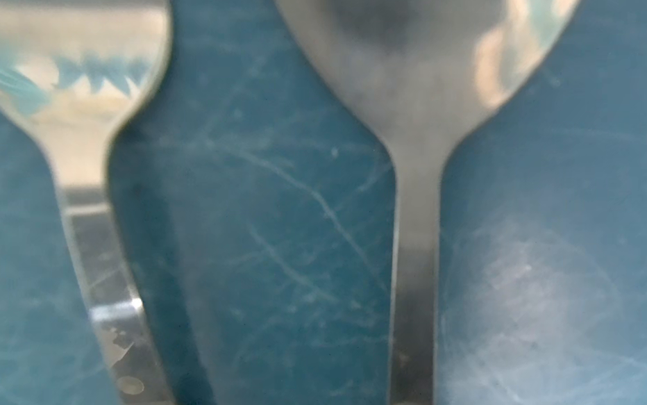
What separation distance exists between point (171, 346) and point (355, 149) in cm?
4.2

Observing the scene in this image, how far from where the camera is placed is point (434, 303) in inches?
2.74

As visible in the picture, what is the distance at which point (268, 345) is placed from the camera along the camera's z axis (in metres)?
0.077

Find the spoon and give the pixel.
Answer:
[414,48]

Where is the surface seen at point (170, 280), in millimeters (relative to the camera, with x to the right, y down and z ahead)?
(-22, 11, 73)

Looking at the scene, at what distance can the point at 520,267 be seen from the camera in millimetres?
68

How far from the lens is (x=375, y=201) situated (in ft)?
0.218

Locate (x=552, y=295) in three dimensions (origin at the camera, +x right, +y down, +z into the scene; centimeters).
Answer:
(3.8, 1.4, 7.0)

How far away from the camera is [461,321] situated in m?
0.073

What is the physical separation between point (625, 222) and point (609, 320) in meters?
0.017

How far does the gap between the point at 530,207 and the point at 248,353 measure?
0.049 metres

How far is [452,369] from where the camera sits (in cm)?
7.6

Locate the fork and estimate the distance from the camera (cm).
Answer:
(57, 48), 6.0 cm

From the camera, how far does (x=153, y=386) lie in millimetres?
74

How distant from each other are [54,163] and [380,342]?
5.0cm

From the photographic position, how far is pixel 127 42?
6.0cm
